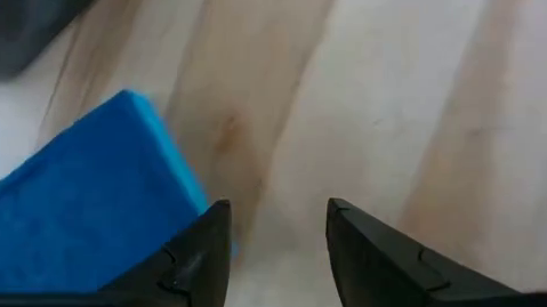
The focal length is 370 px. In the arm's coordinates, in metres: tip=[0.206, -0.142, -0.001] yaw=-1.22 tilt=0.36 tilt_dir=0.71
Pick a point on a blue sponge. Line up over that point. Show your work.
Blue sponge: pixel (49, 225)
Going straight down, the gripper lands at: (282, 206)
Offset right in the image ≈ -0.073 m
Offset up in the image ≈ -0.005 m
Image right, in the arm's axes = (cos(yaw), sin(yaw)) = (cos(-1.22), sin(-1.22)) = (0.344, -0.939)
Image up, in the arm's axes = (-sin(yaw), cos(yaw)) = (0.939, 0.344)
Move = offset right * image right + offset up * image up = -0.073 * (0.344, -0.939) + (-0.005) * (0.939, 0.344) = (-0.030, 0.067) m
New position = tip + move = (0.206, -0.142) + (-0.030, 0.067) = (0.176, -0.075) m
Length of the move = sqrt((-0.030)^2 + 0.067^2) = 0.073 m
Lined up before the move (within 0.02 m)? 0.073 >= 0.02, so no
